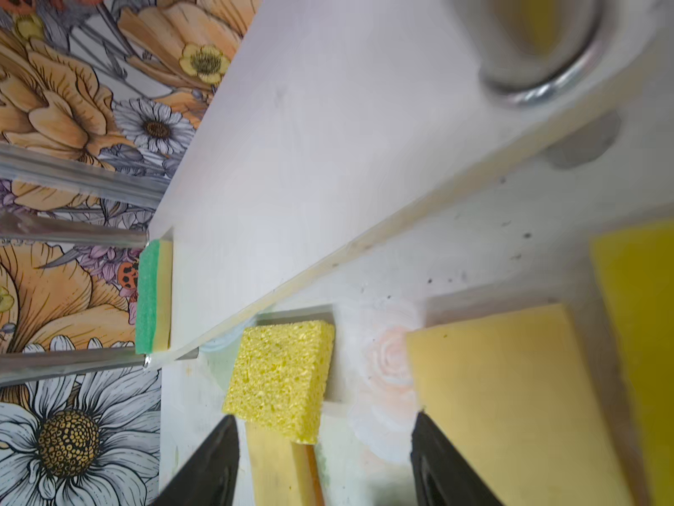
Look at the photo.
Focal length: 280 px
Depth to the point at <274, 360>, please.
22.7 centimeters
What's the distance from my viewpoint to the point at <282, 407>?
19.7 centimeters
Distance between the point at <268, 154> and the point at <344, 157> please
7.3 centimeters
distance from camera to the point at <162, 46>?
35.2 centimeters
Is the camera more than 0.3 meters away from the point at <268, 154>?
no
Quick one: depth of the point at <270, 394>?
21.3 centimeters
